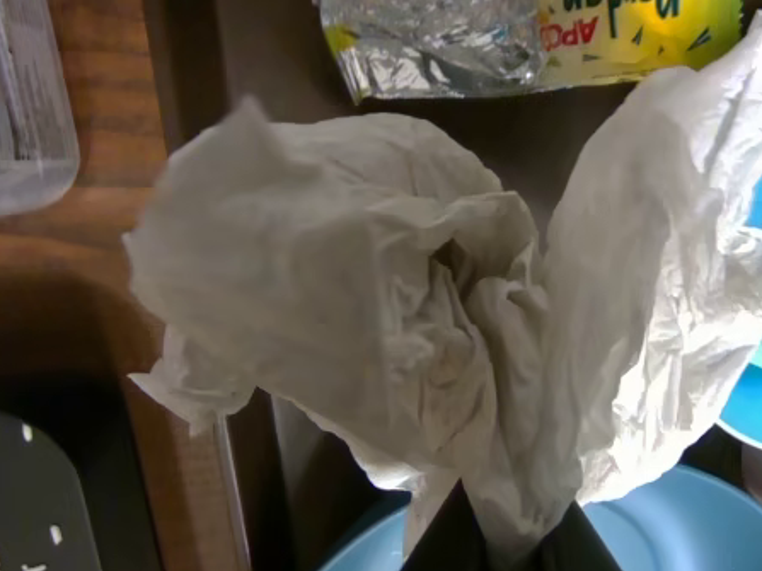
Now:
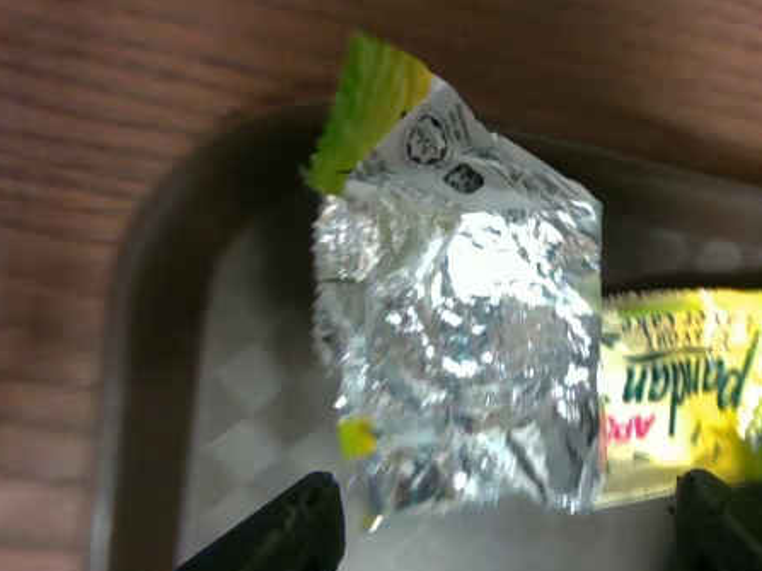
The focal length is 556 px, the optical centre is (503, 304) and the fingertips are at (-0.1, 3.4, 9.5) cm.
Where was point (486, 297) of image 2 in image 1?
out of view
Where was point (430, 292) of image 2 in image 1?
out of view
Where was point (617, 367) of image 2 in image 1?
out of view
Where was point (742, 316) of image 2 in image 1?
out of view
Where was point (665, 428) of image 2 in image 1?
[607, 31]
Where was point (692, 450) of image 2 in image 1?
[637, 50]
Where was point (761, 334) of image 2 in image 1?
out of view
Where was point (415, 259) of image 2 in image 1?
out of view
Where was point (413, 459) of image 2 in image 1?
[388, 52]
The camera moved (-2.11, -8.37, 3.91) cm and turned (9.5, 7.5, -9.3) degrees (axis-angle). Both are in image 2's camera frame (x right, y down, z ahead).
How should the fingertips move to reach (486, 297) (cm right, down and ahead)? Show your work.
Match in image 1: out of view, so can't triangulate
Depth by eye ≈ 10.5 cm
Right of the camera = (x - centre x) · depth / focal length = (486 - 503) · 10.5 / 556 = -0.3 cm
Down from the camera = (y - centre y) · depth / focal length = (297 - 304) · 10.5 / 556 = -0.1 cm
From the fingertips = (right, down, depth) - fingertips = (-0.3, -0.1, 10.5) - (-0.1, 3.4, 9.5) = (-0.2, -3.5, 1.0) cm
Would closing now pinch that exact spot? no
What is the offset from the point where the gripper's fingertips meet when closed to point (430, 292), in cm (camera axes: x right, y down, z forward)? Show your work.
Match in image 1: out of view, so can't triangulate
Depth by eye ≈ 10.3 cm
Right of the camera = (x - centre x) · depth / focal length = (430 - 503) · 10.3 / 556 = -1.4 cm
Down from the camera = (y - centre y) · depth / focal length = (292 - 304) · 10.3 / 556 = -0.2 cm
From the fingertips = (right, down, depth) - fingertips = (-1.4, -0.2, 10.3) - (-0.1, 3.4, 9.5) = (-1.3, -3.6, 0.8) cm
Would closing now pinch that exact spot? no
